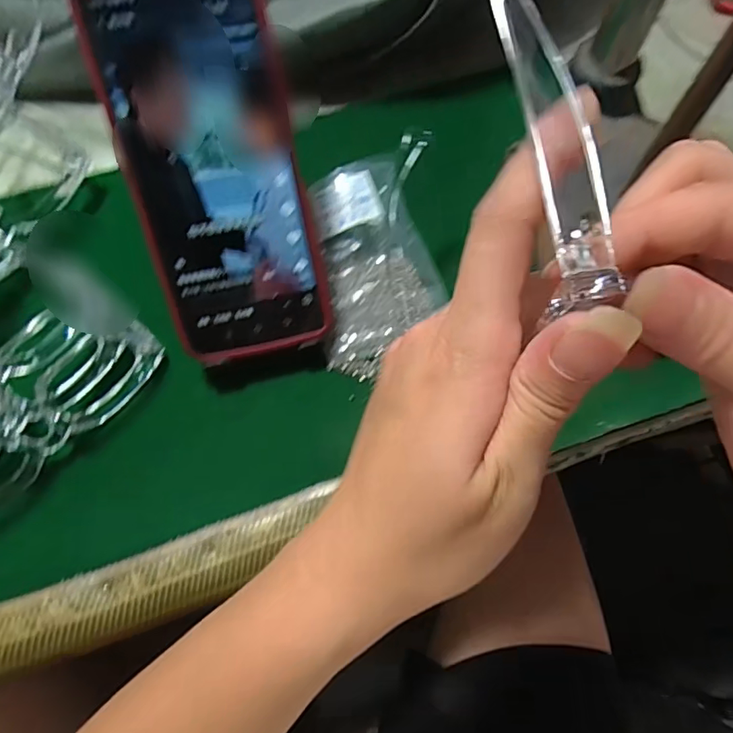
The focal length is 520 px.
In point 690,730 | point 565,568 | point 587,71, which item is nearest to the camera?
point 587,71

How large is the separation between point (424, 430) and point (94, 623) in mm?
214

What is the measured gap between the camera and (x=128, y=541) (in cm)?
28.6

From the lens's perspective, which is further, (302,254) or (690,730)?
(690,730)

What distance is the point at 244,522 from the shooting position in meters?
0.265

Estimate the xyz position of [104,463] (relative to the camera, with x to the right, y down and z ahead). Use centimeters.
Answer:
(-14.5, 5.5, 28.9)

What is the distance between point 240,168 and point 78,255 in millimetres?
145

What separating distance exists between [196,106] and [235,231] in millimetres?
56

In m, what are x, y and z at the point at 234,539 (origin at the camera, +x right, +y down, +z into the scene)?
(-0.068, 0.090, 0.262)

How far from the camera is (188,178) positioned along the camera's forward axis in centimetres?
26.4

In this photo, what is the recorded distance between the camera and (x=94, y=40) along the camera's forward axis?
245mm

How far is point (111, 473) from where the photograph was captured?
0.950ft

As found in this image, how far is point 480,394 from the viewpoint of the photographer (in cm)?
13.5

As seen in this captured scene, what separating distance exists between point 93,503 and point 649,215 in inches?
11.49

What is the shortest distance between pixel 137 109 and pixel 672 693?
88.6 cm

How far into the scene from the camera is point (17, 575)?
27.4 centimetres

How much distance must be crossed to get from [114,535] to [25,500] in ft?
0.156

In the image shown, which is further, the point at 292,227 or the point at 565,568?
the point at 565,568

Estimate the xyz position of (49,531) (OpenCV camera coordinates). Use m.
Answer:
(-0.170, 0.090, 0.277)

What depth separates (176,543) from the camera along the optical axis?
26.1cm

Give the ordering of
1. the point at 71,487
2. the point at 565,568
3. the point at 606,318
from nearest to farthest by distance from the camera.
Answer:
1. the point at 606,318
2. the point at 71,487
3. the point at 565,568

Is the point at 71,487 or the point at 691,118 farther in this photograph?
the point at 71,487

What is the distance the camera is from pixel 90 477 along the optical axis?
0.938 feet
